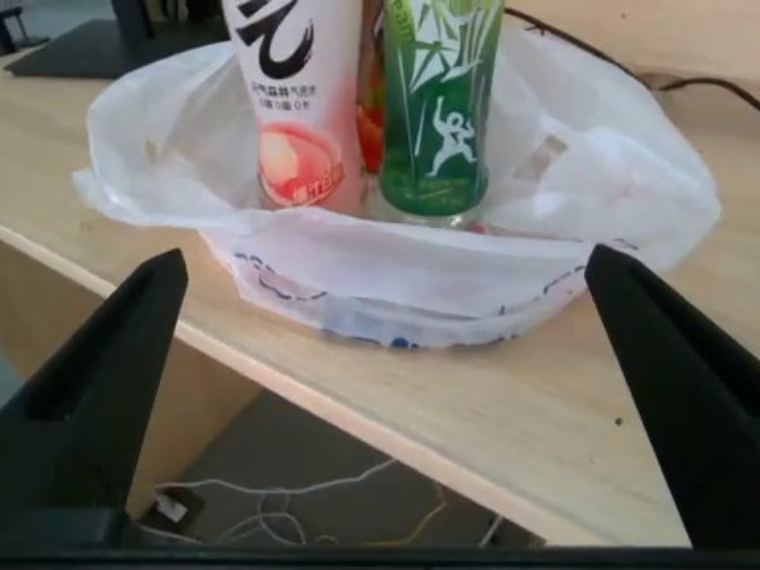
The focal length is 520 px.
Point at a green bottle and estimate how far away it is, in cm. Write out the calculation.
Pixel: (437, 110)
Endpoints: (384, 108), (488, 113)
Span in the image = √((488 - 384)² + (113 - 108)²) = 104 px
Physical span ≈ 5.7 cm
Depth = focal length · physical span / span in the image = 520 · 5.7 / 104 = 28.5 cm
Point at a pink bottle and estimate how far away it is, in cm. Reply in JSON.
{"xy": [295, 95], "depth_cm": 24.2}
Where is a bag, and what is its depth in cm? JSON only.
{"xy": [608, 174], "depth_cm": 27.6}
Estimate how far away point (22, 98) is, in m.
0.551
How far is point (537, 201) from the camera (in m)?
0.301
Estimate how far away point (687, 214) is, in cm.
23.7
